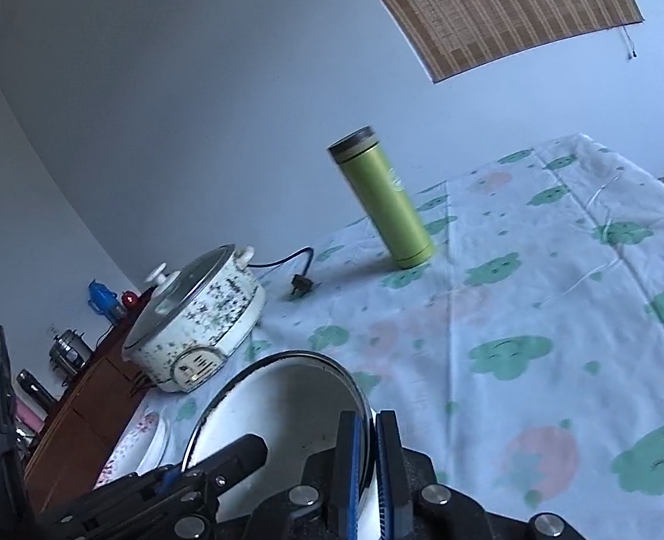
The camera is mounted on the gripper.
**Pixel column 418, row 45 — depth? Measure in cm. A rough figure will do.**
Approx. 145 centimeters

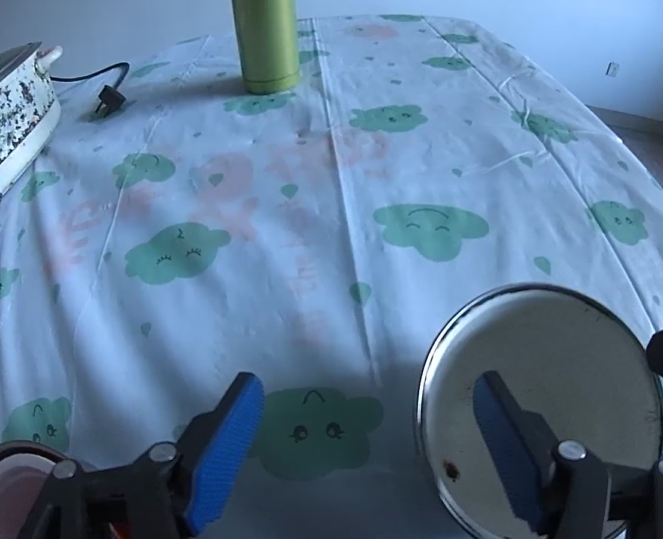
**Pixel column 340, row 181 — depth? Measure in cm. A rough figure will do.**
Approx. 24 centimeters

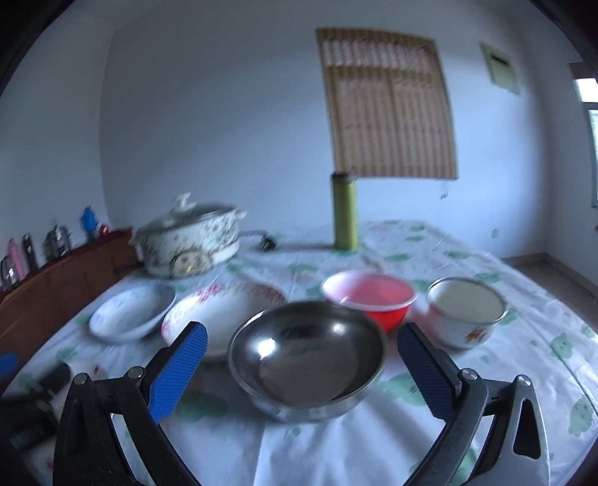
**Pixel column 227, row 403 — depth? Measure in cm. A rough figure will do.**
Approx. 18 centimeters

